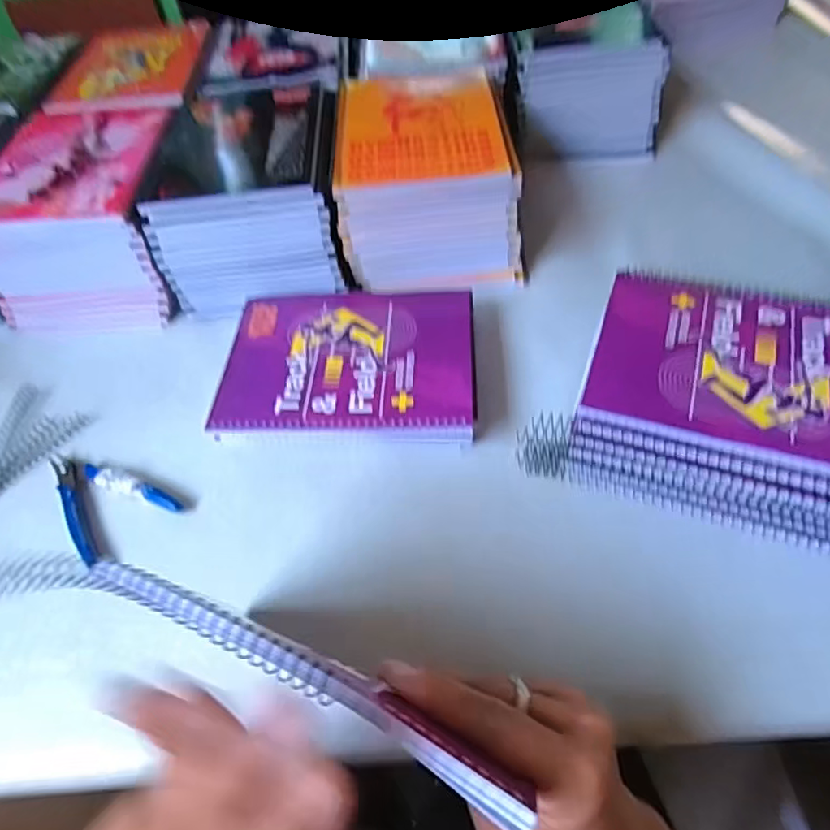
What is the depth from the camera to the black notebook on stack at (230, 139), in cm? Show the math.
Opposite edges: (149, 166), (318, 147)
True size parallel to the image plane: about 16.0 cm
Size in the image = sqrt((318 - 149)^2 + (166 - 147)^2) = 170 px
Focal length: about 560 px
Depth = focal length * true size / size in the image = 560 * 16.0 / 170 = 52.7 cm
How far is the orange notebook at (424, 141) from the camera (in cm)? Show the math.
Opposite edges: (335, 141), (511, 141)
True size parallel to the image plane: about 16.4 cm
Size in the image = 511 - 335 = 176 px
Depth = focal length * true size / size in the image = 560 * 16.4 / 176 = 52.2 cm
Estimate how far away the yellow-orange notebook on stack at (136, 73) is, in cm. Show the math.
Opposite edges: (43, 109), (210, 28)
True size parallel to the image plane: about 21.1 cm
Size in the image = sqrt((210 - 43)^2 + (109 - 28)^2) = 186 px
Depth = focal length * true size / size in the image = 560 * 21.1 / 186 = 63.5 cm
